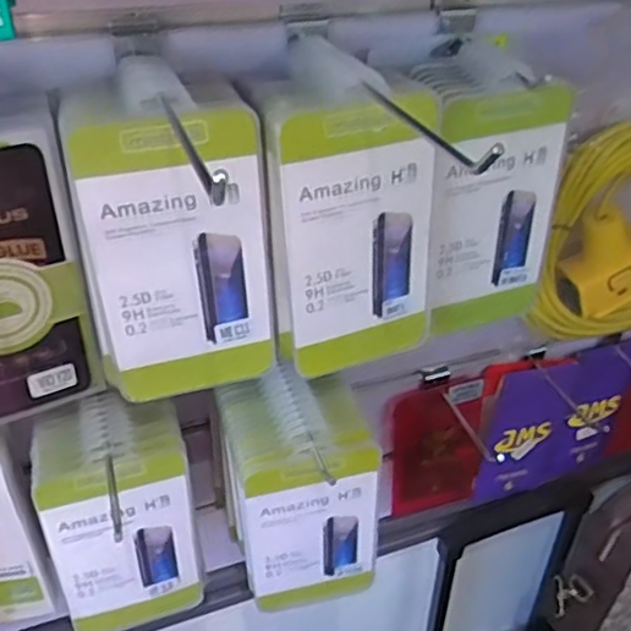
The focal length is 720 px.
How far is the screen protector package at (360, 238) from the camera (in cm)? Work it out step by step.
Opposite edges: (347, 102), (364, 363)
Real span ≈ 14.6 cm
Apparent span = √((364 − 347)² + (363 − 102)²) = 262 px
Depth = focal length × real span ÷ apparent span = 720 × 14.6 ÷ 262 = 40.1 cm
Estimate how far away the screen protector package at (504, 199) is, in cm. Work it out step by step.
Opposite edges: (506, 91), (491, 323)
Real span ≈ 14.2 cm
Apparent span = √((506 − 491)² + (323 − 91)²) = 232 px
Depth = focal length × real span ÷ apparent span = 720 × 14.2 ÷ 232 = 44.1 cm
